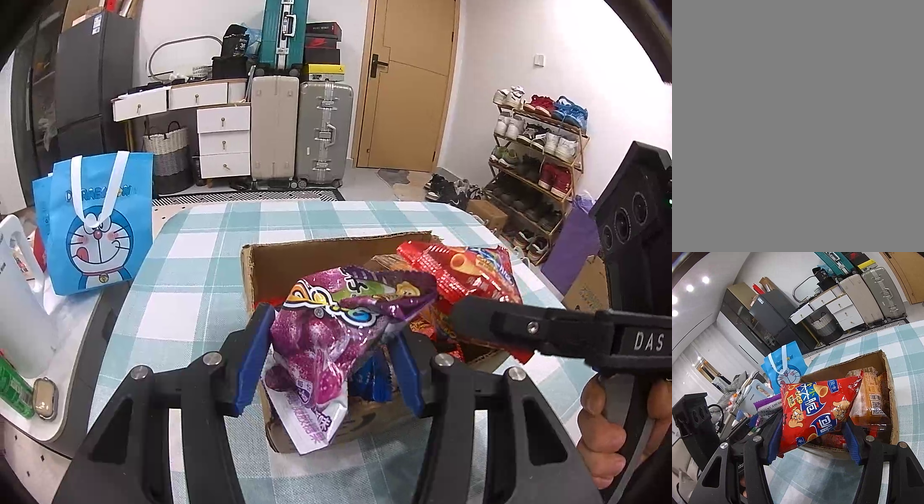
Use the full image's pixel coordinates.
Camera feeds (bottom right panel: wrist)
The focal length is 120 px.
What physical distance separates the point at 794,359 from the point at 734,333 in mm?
3426

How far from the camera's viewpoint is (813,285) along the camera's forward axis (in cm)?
169.3

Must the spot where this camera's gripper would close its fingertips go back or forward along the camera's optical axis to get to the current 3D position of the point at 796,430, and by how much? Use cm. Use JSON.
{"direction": "back", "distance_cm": 3.4}

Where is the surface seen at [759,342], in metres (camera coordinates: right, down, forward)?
(-1.040, -0.956, 2.975)

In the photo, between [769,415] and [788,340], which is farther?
[788,340]

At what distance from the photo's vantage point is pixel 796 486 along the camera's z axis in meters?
0.187

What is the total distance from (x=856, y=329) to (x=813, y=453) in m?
1.992

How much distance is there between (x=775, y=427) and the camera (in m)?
0.093

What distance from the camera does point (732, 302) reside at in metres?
2.286

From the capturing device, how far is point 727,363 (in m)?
3.484

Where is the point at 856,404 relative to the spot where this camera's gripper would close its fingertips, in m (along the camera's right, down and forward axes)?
(0.056, -0.012, 0.010)

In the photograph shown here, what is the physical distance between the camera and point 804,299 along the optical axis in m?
1.954

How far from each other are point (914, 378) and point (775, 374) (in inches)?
26.62

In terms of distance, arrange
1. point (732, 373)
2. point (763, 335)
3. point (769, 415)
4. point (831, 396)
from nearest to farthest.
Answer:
point (831, 396) → point (769, 415) → point (763, 335) → point (732, 373)

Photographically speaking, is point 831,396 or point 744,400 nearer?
point 831,396

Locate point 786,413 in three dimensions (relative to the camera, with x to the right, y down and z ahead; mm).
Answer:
(-10, 31, 101)

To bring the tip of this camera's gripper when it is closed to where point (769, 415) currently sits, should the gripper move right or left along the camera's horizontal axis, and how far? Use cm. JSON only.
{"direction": "left", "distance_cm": 5.8}

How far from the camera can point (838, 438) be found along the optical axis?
0.146 m

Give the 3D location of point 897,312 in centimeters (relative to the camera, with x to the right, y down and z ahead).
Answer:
(132.6, -96.2, 101.1)

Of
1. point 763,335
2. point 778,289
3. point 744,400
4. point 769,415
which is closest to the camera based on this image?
point 769,415

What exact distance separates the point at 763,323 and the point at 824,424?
2.660m

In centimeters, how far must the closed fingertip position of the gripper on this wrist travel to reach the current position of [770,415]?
6.5

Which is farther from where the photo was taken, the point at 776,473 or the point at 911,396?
the point at 776,473

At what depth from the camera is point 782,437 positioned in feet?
0.304

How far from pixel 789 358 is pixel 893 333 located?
1.768ft

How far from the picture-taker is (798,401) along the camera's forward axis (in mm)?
103

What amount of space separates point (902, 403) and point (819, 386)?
215 millimetres
